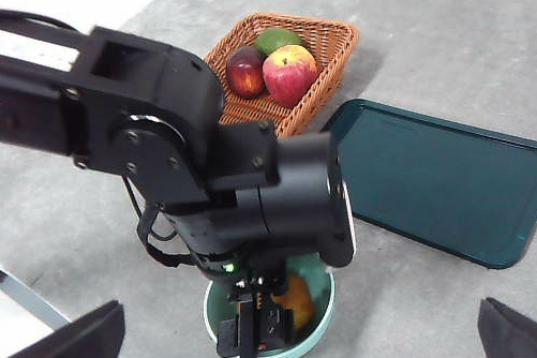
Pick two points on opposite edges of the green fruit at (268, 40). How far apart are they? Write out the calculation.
Actual size: about 5.7 cm
Edge pixels: (255, 45), (294, 33)
Apparent size = sqrt((294 - 255)^2 + (45 - 33)^2) = 41 px
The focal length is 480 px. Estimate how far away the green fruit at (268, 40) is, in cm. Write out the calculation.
Distance = focal length * actual size / apparent size = 480 * 5.7 / 41 = 66.7 cm
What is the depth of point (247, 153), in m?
0.265
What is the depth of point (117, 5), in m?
0.904
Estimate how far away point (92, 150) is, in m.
0.245
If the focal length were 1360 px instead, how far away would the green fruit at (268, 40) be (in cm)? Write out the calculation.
Distance = focal length * actual size / apparent size = 1360 * 5.7 / 41 = 189.1 cm
